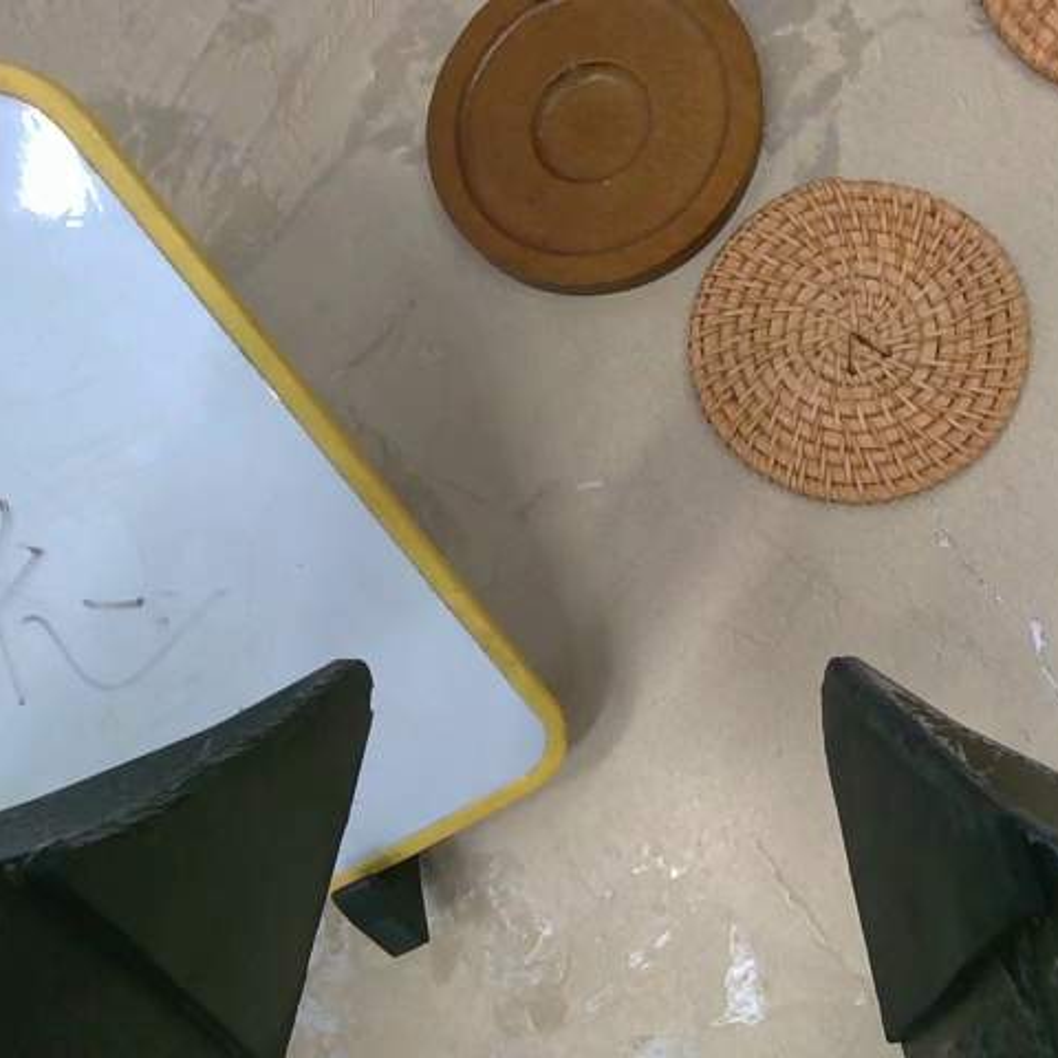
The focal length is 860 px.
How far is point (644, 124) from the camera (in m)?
0.271
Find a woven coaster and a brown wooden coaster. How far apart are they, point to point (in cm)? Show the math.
Woven coaster: pixel (858, 329), depth ≈ 25.6 cm
Brown wooden coaster: pixel (594, 137), depth ≈ 27.5 cm
Offset in the image plane ≈ 10.4 cm
Depth offset = 27.5 - 25.6 = 1.9 cm
Straight-line distance = sqrt(offset in the image plane^2 + depth offset^2) = sqrt(10.4^2 + 1.9^2) = 10.6 cm
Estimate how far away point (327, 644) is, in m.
0.221
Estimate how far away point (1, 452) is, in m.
0.192
